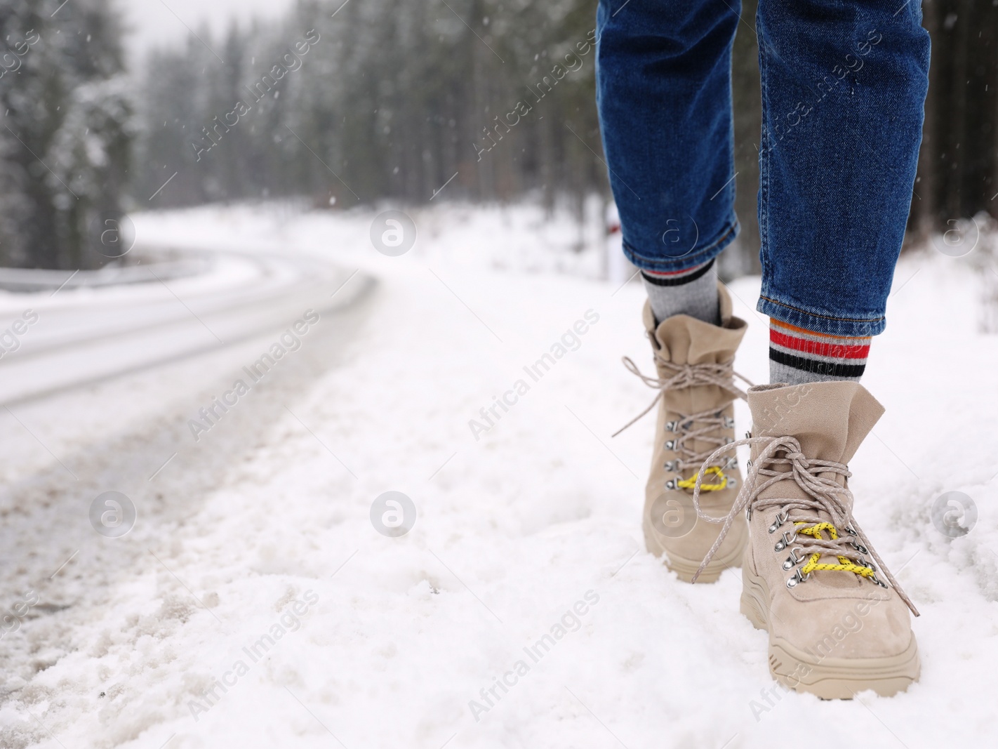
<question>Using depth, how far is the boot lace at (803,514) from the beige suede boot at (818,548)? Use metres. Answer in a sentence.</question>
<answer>The distance separating the boot lace at (803,514) and the beige suede boot at (818,548) is roughly 0.027 meters.</answer>
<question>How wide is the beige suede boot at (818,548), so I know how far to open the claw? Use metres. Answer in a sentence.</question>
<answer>To fit around the beige suede boot at (818,548), the fingers should spread 0.114 meters.</answer>
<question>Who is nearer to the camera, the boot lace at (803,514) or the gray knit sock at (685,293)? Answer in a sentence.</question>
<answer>The boot lace at (803,514) and the gray knit sock at (685,293) differ in depth, and the closer of them is the boot lace.</answer>
